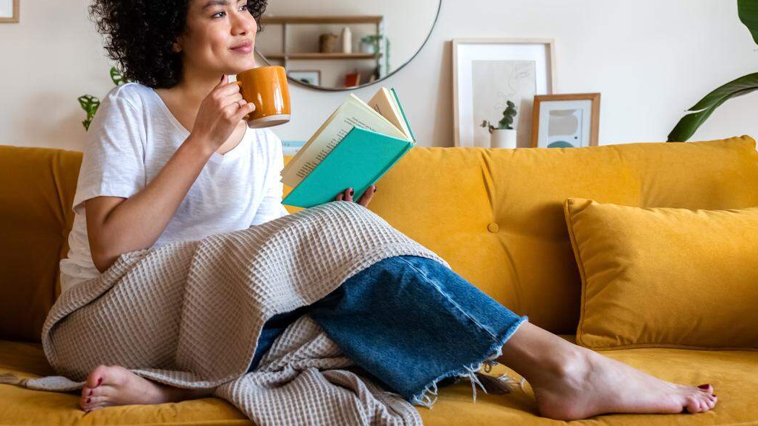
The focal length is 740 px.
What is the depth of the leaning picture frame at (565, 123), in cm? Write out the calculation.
Opposite edges: (532, 120), (599, 120)
True size ≈ 21.4 cm
Size in pixels = 599 − 532 = 67 px
Distance from the camera = focal length × true size ÷ size in pixels = 740 × 21.4 ÷ 67 = 236.4 cm
